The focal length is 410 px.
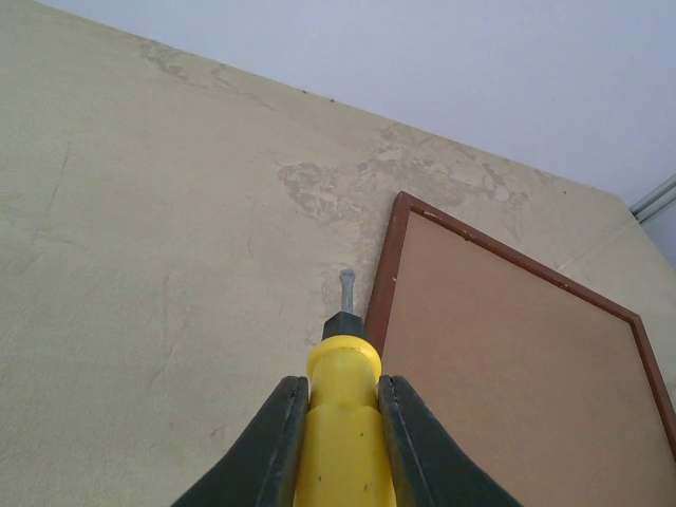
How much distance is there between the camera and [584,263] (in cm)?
55.2

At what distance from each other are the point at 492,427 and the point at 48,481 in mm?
295

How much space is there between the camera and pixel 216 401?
256mm

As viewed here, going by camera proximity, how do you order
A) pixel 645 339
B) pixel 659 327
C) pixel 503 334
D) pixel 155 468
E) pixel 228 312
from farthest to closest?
pixel 659 327 > pixel 645 339 > pixel 503 334 > pixel 228 312 > pixel 155 468

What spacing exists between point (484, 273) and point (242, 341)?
28.1cm

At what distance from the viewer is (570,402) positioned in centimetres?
38.2

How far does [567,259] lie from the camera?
0.542 metres

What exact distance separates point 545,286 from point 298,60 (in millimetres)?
400

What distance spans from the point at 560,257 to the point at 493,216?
10.5cm

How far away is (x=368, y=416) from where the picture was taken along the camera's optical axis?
0.073 meters

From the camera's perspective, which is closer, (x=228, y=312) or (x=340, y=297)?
(x=228, y=312)

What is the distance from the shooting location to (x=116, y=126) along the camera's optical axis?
1.191 ft

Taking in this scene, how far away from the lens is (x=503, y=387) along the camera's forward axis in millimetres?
359

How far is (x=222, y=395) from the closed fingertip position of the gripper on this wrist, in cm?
18.9

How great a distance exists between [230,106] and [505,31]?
1.118ft

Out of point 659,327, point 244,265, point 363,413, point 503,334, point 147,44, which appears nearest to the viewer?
point 363,413

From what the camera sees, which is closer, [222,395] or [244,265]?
[222,395]

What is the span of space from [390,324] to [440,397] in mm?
69

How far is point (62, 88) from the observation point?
0.365 m

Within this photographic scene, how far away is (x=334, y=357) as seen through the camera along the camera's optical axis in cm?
9.6

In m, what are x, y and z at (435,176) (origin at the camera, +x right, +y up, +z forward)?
(0.124, 0.100, 0.531)

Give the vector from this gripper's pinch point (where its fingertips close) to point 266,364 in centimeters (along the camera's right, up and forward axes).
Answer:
(-5.2, -4.2, 18.9)

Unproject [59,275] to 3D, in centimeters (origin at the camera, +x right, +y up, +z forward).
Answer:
(-18.2, -1.3, 26.5)

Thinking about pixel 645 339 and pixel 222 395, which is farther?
pixel 645 339

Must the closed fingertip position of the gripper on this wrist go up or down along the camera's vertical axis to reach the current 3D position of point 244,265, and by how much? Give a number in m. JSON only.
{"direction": "up", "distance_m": 0.025}

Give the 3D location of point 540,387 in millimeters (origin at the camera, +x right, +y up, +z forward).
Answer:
(186, -123, 379)

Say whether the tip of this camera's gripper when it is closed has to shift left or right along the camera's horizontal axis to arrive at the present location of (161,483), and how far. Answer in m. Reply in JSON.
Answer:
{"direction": "left", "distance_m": 0.097}
